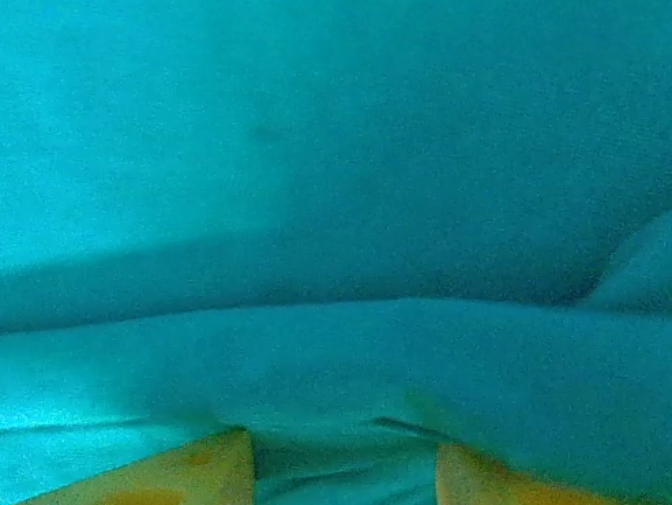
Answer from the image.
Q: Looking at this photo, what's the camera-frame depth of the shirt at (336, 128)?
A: 3.3 inches
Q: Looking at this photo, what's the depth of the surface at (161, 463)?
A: 3.0 inches
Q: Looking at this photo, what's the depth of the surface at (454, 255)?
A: 3.4 inches
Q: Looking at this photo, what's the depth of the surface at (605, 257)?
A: 3.3 inches
